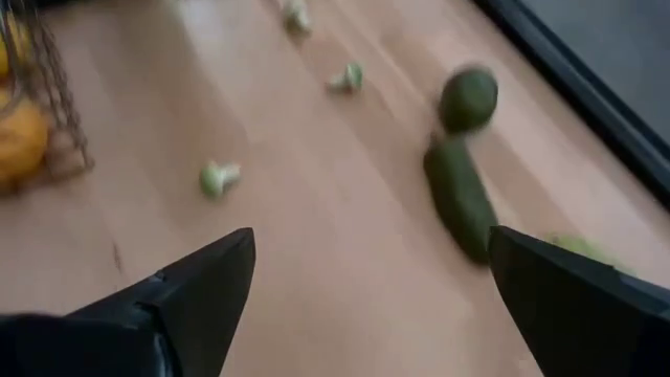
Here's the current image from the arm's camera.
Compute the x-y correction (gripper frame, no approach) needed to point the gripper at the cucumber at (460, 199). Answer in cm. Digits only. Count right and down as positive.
(+10.5, +6.4)

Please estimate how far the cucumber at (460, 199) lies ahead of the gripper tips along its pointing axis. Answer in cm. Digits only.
19.3

